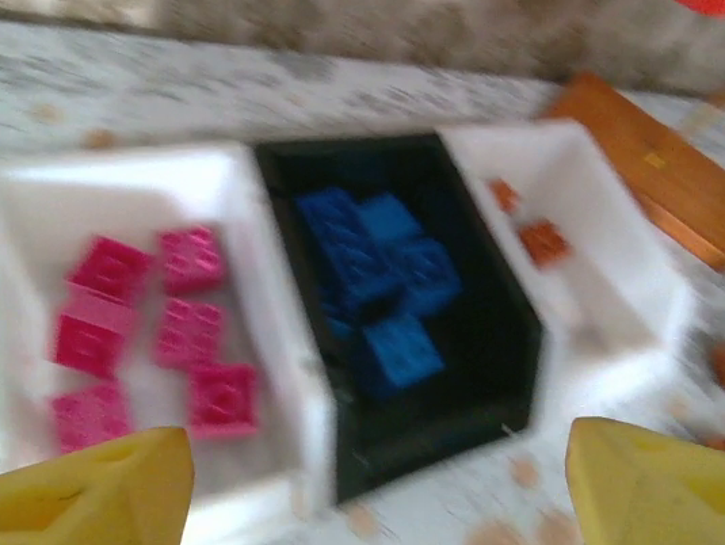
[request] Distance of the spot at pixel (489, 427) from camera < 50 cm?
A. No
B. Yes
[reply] B
